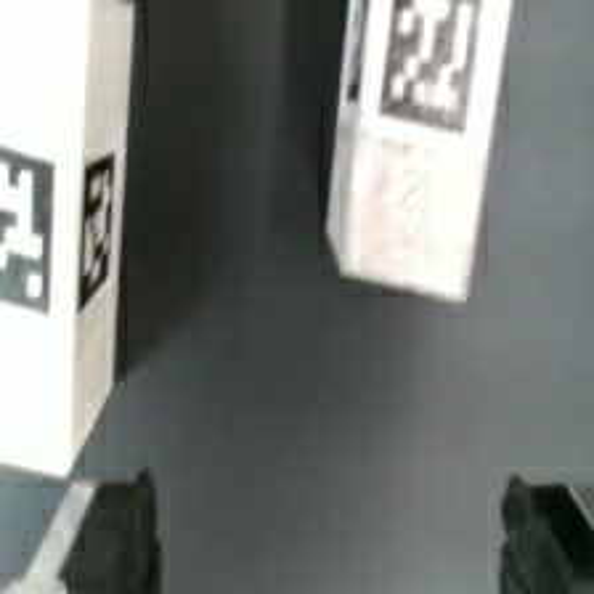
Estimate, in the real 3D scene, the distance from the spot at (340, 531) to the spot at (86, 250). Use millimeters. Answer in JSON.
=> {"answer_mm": 93}
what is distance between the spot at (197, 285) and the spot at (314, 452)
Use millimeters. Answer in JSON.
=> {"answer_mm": 48}
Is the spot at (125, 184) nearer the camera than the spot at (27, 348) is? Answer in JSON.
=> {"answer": false}
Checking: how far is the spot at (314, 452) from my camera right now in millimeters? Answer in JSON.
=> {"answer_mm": 138}
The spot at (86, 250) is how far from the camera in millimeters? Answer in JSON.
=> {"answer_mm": 99}
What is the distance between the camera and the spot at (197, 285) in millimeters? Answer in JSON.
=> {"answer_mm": 127}
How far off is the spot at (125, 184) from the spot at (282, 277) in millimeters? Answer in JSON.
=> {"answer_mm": 48}
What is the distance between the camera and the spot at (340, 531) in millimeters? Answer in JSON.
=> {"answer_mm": 143}
